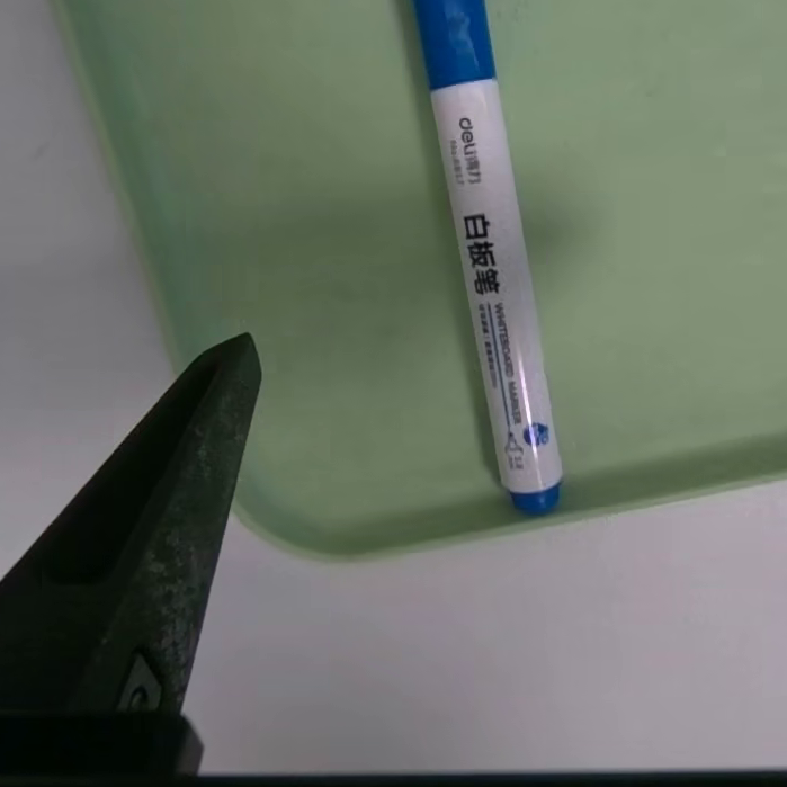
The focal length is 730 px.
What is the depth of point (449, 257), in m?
0.18
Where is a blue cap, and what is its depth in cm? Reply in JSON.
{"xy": [452, 17], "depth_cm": 15.5}
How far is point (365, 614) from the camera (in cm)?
21.5
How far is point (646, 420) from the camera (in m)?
0.20
